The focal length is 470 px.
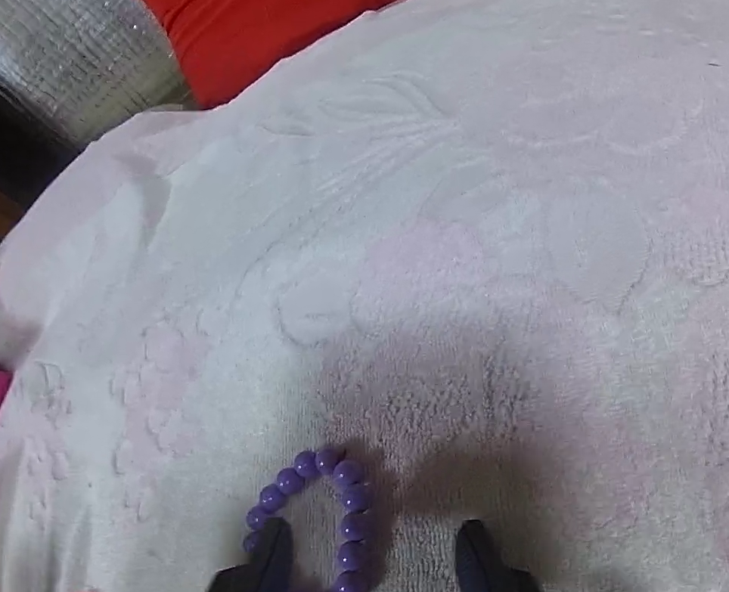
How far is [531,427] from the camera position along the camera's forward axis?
0.13 metres

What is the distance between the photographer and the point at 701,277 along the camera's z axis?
0.413 feet

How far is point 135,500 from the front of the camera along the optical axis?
202 millimetres

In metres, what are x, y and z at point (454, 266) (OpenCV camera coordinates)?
(0.034, -0.012, 0.173)

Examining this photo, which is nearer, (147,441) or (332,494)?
(332,494)

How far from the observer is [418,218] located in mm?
197

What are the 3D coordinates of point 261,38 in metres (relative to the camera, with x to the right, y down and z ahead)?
(-0.148, -0.395, 0.609)

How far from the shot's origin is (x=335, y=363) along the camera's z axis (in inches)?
6.96

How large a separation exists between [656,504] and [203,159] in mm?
439

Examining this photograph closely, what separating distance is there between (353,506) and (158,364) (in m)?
0.16

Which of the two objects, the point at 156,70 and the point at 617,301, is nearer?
the point at 617,301

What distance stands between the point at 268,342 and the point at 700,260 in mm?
177

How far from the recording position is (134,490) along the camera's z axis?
8.16 inches

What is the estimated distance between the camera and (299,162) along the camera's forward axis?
293 mm

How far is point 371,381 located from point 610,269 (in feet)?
0.31

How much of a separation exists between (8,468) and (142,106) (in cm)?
81.5

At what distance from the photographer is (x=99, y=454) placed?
244mm

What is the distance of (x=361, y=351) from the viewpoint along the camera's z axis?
0.568 ft

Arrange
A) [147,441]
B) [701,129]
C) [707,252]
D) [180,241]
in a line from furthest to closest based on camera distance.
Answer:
[180,241]
[147,441]
[701,129]
[707,252]

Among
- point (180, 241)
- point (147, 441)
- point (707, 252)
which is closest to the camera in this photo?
point (707, 252)

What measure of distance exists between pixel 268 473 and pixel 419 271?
3.81 inches

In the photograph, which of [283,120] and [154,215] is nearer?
[283,120]

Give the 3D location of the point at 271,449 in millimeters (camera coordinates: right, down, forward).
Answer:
(-36, 58, 170)
